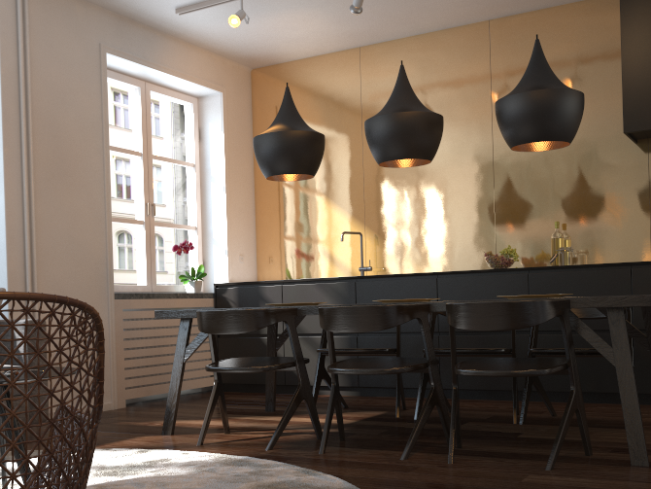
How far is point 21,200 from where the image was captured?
523 centimetres

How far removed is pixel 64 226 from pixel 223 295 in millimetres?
1712

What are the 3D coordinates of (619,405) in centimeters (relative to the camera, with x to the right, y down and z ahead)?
(182, 100, 542)

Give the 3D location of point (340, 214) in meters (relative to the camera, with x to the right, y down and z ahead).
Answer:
(0.12, -0.25, 7.24)

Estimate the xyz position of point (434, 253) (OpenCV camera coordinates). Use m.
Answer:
(0.85, 0.07, 6.84)

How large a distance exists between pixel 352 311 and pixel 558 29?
143 inches

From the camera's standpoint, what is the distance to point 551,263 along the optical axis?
6.43m

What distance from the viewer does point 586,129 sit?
6369mm

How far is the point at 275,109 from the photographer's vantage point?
7593 mm

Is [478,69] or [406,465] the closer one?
[406,465]

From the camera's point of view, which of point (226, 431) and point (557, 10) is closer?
point (226, 431)

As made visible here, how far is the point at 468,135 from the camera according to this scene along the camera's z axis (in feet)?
22.2

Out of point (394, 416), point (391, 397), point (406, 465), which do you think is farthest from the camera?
point (391, 397)

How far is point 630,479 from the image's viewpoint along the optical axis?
10.5 ft

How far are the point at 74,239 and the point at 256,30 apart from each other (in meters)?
2.22

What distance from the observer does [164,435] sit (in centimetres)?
455

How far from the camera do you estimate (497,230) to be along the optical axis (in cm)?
662

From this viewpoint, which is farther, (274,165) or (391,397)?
(391,397)

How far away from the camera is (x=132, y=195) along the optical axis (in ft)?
168

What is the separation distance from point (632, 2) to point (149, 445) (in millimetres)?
4136

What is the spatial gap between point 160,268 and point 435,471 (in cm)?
4953

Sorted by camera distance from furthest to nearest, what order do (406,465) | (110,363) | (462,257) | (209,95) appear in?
(209,95) > (462,257) > (110,363) > (406,465)

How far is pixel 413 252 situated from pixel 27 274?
307 centimetres
